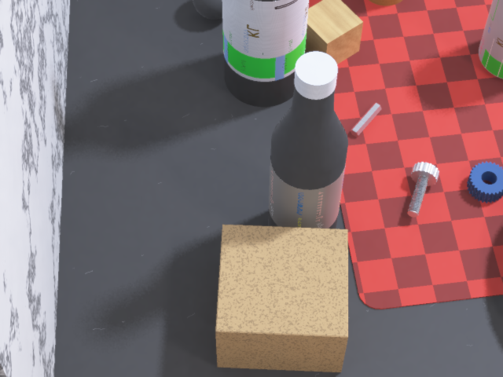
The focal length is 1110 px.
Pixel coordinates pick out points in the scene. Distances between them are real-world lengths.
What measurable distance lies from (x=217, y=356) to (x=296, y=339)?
74 millimetres

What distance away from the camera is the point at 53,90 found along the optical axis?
3.207 feet

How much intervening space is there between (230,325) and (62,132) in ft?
0.912

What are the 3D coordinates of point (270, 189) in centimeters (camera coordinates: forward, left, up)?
(91.3, -1.6, -0.1)

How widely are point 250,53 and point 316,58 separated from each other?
7.97 inches

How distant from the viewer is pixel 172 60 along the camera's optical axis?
1.080m

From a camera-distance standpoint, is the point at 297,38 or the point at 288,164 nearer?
the point at 288,164

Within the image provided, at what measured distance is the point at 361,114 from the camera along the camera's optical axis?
1.046m

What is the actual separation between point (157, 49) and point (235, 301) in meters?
0.324

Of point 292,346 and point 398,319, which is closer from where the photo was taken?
point 292,346

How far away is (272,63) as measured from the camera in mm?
995

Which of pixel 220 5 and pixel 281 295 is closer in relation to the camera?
pixel 281 295

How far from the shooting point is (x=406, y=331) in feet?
3.059

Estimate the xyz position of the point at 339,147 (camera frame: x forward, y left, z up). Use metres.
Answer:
(0.849, -0.067, 0.031)

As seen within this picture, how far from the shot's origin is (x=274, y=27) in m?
0.954

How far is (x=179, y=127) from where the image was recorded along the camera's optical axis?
1039 mm

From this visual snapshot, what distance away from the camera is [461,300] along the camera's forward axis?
0.948 metres
